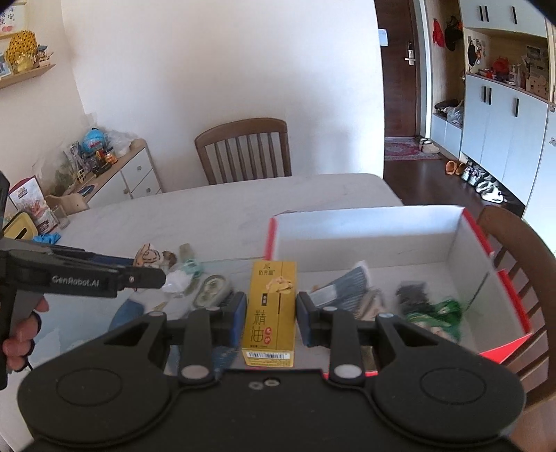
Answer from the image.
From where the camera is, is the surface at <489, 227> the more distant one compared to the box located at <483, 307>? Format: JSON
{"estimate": true}
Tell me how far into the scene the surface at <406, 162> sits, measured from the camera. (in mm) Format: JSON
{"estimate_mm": 2283}
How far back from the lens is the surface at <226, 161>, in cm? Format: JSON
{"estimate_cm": 126.0}
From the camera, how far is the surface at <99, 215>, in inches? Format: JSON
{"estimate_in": 27.8}
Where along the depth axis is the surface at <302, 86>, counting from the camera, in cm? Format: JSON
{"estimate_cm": 107.6}
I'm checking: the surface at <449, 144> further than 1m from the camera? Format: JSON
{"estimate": true}
